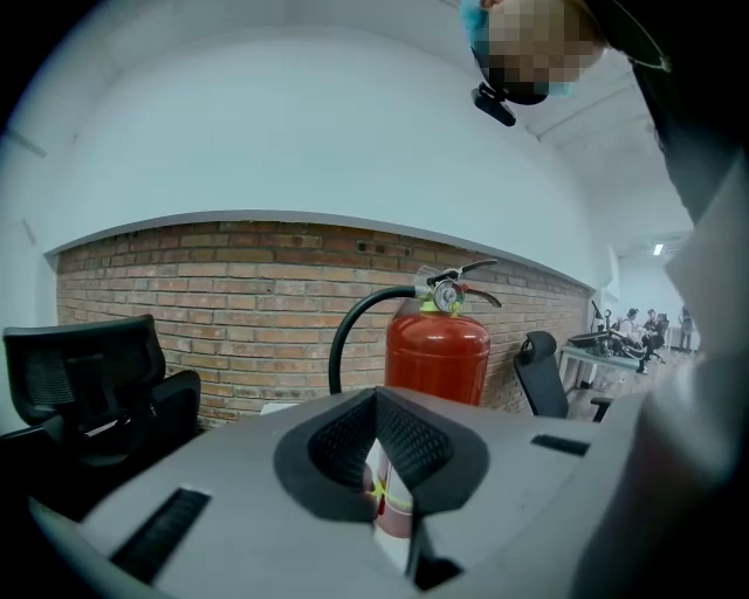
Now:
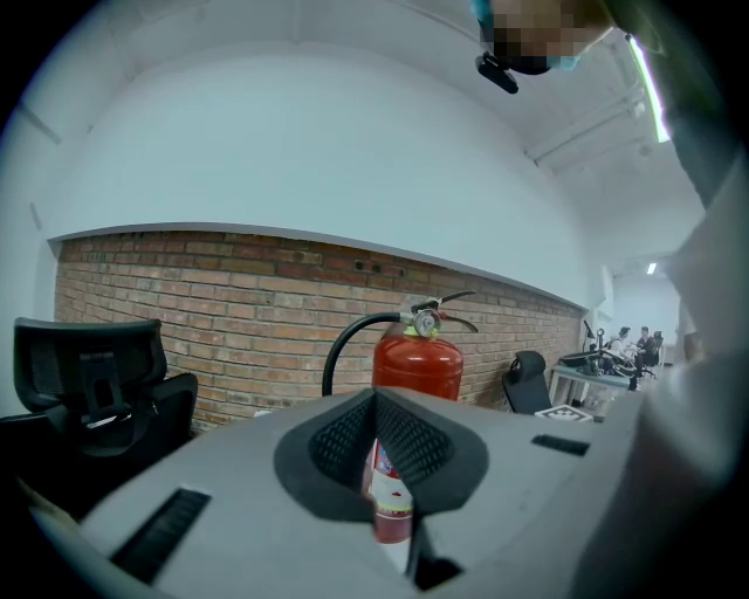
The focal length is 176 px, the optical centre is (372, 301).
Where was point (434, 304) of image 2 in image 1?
[454, 275]
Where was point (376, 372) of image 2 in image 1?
[390, 356]
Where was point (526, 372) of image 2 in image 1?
[537, 353]
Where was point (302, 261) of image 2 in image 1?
[301, 245]
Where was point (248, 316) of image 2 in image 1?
[249, 307]
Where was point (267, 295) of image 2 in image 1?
[267, 283]
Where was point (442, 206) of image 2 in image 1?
[447, 181]
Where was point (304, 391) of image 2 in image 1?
[312, 381]
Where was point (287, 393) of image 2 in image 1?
[294, 384]
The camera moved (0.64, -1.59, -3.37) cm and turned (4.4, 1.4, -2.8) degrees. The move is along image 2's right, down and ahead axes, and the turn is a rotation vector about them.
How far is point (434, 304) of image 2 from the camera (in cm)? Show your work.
In image 1: (454, 275)
Lens distortion: small
Corrected for the turn = (454, 275) rotated by (-4.4, -1.4, 2.8) degrees = (449, 293)
Shift in x = 449 - 434 = 15 px
Pixels from centre = 449 - 372 = 77 px
Depth = (focal length * move right - pixels from centre * move ahead) / shift = (176 * 0.64 - 77 * (-3.37)) / 15 = (112.64 - (-259.49)) / 15 = 372.13 / 15 = 24.8 cm
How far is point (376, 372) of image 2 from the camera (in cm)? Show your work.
In image 1: (390, 356)
Lens distortion: small
Corrected for the turn = (390, 356) rotated by (-4.4, -1.4, 2.8) degrees = (383, 372)
Shift in x = 383 - 376 = 7 px, too small to triangulate
Depth by eye ≈ 22.6 cm
